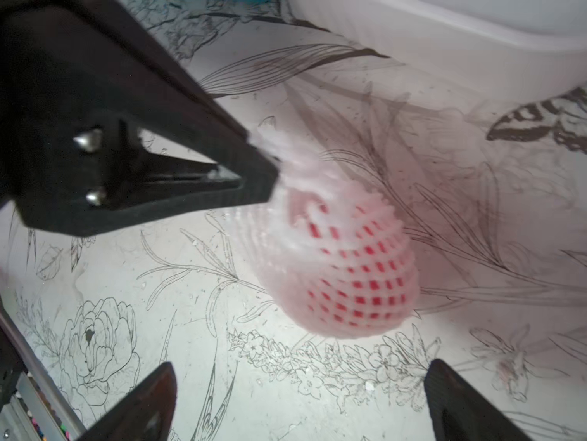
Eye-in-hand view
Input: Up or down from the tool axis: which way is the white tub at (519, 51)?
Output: It's up in the gripper's frame.
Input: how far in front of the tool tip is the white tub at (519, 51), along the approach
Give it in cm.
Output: 7.4 cm more.
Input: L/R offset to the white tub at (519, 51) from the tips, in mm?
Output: About 96 mm to the right.
